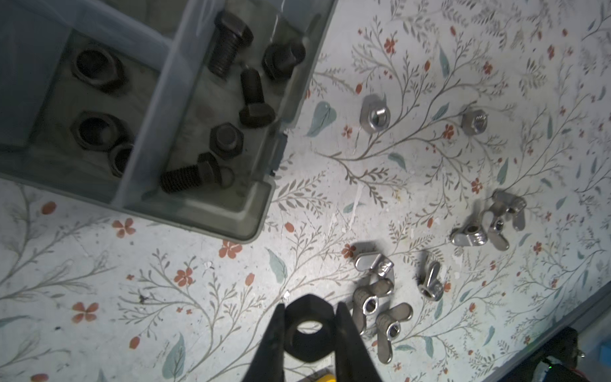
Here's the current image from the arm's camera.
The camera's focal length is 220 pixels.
Prompt: Estimate how far from the lens the wing nuts seen at x=385, y=287 is. (Unit: inches) Round it. Reply in plain English.
Response: From where the picture was taken, the wing nuts seen at x=385, y=287 are about 8 inches away.

Prompt: What is the depth value of the black hex nut seen at x=302, y=348, in inches? Round it. Reply in plain English.
Response: The black hex nut seen at x=302, y=348 sits 3 inches from the camera.

Prompt: distance camera the surface at x=296, y=333
(Unit: inches) Round it. Reply in plain English.
Response: The distance from the camera to the surface at x=296, y=333 comes out to 4 inches.

Prompt: Can you measure the surface at x=518, y=361 to the black hex nut seen at x=302, y=348, in inches? Round it. Reply in plain English.
Response: The actual distance between the surface at x=518, y=361 and the black hex nut seen at x=302, y=348 is close to 17 inches.

